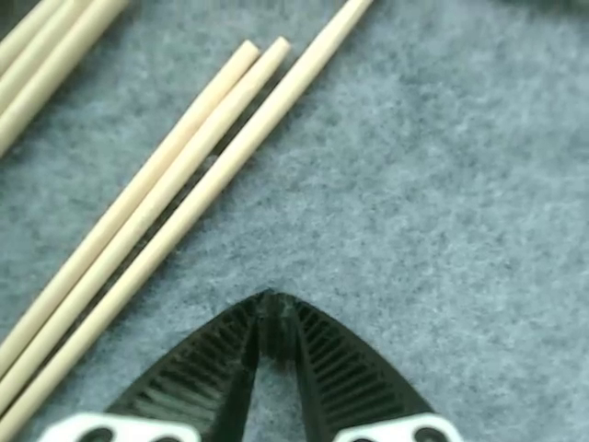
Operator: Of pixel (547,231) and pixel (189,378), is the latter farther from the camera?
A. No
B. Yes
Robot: A
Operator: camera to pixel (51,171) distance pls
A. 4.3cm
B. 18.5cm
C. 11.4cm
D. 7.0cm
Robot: C
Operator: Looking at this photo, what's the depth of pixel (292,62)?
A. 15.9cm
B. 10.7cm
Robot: B
